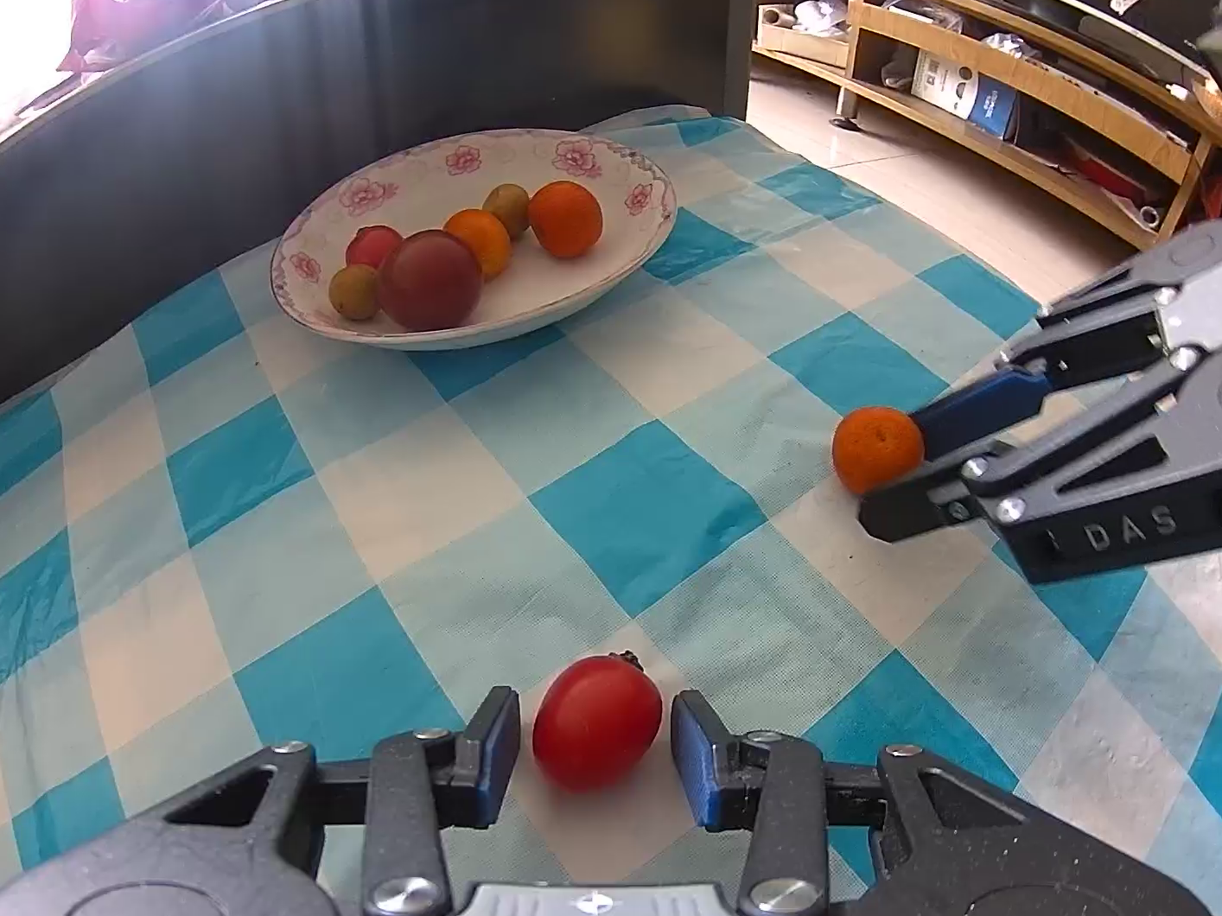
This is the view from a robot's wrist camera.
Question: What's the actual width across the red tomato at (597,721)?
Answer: ~0.035 m

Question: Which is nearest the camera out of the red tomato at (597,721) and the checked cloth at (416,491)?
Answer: the red tomato

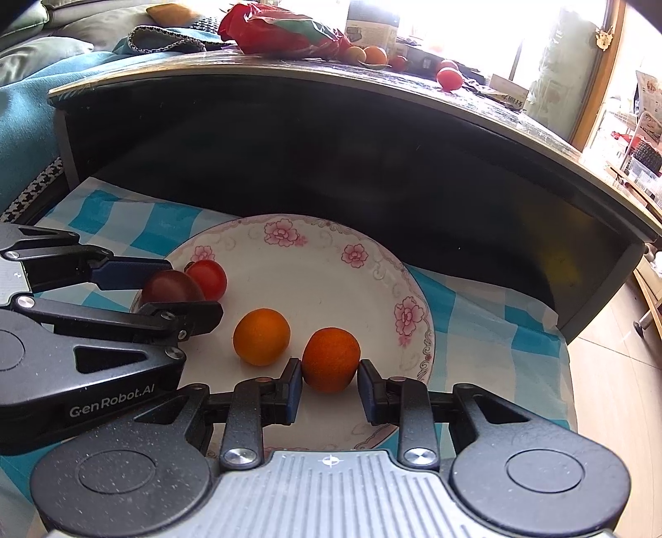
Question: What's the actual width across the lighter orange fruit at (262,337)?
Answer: ~0.030 m

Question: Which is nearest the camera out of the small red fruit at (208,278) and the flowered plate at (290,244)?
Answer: the small red fruit

